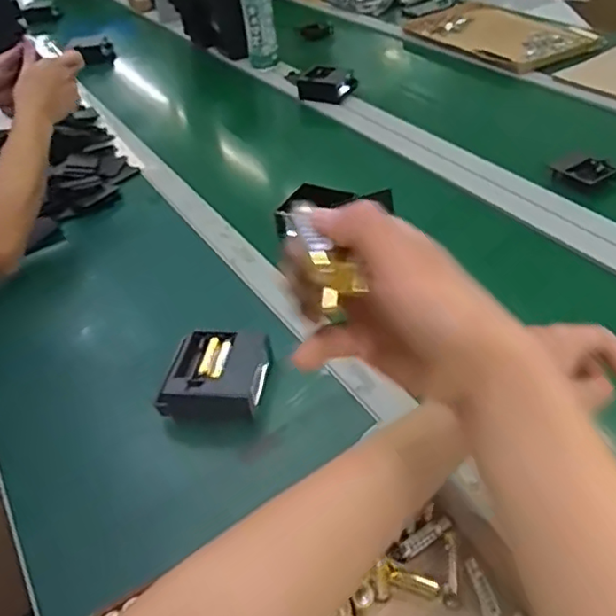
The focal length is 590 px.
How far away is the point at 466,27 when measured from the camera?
138.5cm

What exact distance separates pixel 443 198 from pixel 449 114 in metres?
0.567

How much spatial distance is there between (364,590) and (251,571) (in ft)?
0.317

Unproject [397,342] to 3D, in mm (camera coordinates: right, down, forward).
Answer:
(46, 17, 303)

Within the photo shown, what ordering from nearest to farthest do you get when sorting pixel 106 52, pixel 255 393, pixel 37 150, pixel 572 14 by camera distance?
pixel 255 393, pixel 37 150, pixel 106 52, pixel 572 14

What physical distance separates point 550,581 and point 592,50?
1255mm

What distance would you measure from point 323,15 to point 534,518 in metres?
1.616

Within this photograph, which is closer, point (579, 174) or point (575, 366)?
point (575, 366)

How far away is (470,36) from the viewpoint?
4.545ft

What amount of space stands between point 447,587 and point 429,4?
5.346 ft

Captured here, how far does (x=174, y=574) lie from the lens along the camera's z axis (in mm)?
355

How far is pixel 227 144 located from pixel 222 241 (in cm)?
100.9

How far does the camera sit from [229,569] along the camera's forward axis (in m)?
0.341

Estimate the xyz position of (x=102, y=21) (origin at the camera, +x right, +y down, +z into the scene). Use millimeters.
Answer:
(-609, -849, 1739)

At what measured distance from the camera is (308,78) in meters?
1.116

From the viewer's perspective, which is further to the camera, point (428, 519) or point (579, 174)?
point (579, 174)

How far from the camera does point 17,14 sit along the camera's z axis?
128.7 cm

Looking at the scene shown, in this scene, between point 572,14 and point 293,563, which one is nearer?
point 293,563

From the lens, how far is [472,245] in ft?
3.459

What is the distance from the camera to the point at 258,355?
589mm

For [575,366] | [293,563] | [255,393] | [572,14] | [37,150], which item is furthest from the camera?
[572,14]

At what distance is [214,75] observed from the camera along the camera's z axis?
1523 mm

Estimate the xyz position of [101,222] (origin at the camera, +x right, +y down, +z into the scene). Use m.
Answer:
(-0.295, -0.123, 0.866)
